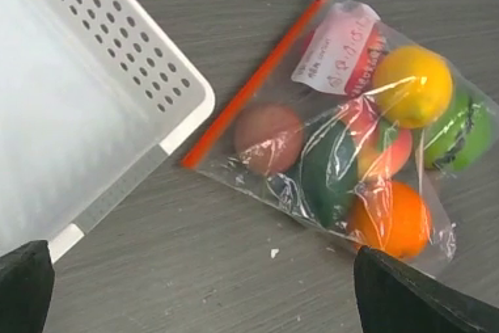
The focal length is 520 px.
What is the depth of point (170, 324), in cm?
41.1
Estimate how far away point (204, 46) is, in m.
0.488
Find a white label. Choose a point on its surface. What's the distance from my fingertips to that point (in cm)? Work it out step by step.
Where the fingertips would meet: at (201, 253), depth ≈ 14.9 cm
White label: at (335, 60), depth ≈ 45.8 cm
Ahead = object depth - fingertip depth = 45.8 - 14.9 = 30.9 cm
Right of the fingertips ≈ 11.5 cm
Down from the fingertips ≈ -13.6 cm
Distance = √(ahead² + right² + down²) = √(30.9² + 11.5² + (-13.6)²) = 35.7 cm
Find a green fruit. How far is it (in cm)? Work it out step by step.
Position in the image: (459, 137)
Edge pixels: (434, 167), (485, 103)
Apparent size = √((485 - 434)² + (167 - 103)²) = 82 px
Actual size ≈ 7.5 cm
Depth = focal length · actual size / apparent size = 520 · 7.5 / 82 = 47.6 cm
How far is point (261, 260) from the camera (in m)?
0.461
